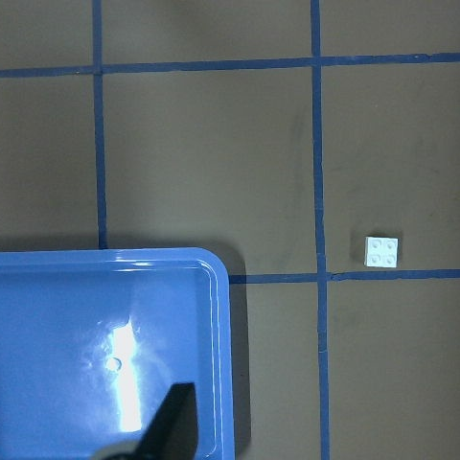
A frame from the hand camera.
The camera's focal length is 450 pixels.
- the white block grip opening (centimeters): 3.4
